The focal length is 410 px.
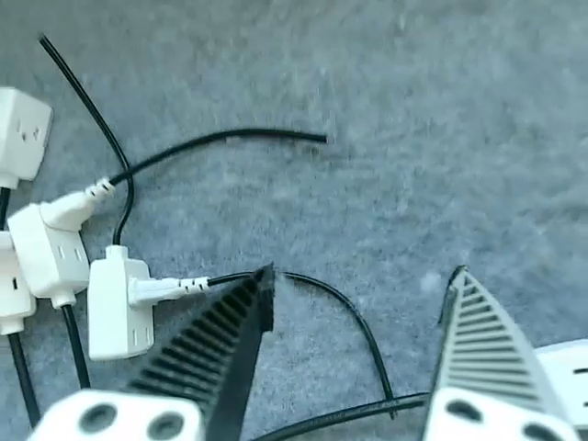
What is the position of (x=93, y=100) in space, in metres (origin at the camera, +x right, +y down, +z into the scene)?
(-0.124, -0.076, 0.259)

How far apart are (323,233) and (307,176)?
31 millimetres

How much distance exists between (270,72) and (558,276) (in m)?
0.173

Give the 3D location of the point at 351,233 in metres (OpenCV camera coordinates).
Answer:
(0.029, 0.005, 0.205)

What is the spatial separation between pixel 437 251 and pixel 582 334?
0.216 ft

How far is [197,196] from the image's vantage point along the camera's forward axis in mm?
229

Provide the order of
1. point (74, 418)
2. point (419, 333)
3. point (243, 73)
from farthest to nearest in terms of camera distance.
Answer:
1. point (243, 73)
2. point (419, 333)
3. point (74, 418)

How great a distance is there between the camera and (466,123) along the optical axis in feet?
0.656

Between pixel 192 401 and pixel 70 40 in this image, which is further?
pixel 70 40

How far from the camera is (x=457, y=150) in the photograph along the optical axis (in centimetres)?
19.9

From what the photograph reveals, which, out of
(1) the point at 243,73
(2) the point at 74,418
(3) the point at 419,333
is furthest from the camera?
(1) the point at 243,73

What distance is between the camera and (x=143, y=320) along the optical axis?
0.209 m

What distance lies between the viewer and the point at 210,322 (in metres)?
0.103

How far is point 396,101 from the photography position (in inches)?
8.29

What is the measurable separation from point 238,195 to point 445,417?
0.551 feet

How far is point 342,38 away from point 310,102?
0.127 ft

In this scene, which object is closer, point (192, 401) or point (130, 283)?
point (192, 401)

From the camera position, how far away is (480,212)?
0.191 meters

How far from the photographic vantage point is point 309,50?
0.228 meters

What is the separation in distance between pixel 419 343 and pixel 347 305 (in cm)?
3.6

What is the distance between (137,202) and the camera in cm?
23.8

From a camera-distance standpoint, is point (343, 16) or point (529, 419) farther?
point (343, 16)

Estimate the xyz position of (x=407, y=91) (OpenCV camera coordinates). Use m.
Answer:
(0.058, -0.066, 0.210)
